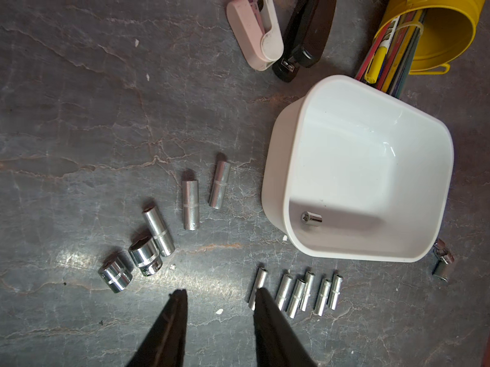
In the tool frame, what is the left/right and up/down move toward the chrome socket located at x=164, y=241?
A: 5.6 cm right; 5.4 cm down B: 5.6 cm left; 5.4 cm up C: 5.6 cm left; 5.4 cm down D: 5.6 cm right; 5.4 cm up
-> C
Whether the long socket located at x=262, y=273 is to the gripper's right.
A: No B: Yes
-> B
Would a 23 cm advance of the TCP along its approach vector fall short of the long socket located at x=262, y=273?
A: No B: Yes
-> A
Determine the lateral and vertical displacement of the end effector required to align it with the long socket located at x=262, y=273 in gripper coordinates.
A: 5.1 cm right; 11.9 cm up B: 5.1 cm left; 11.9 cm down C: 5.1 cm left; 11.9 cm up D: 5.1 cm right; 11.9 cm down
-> D
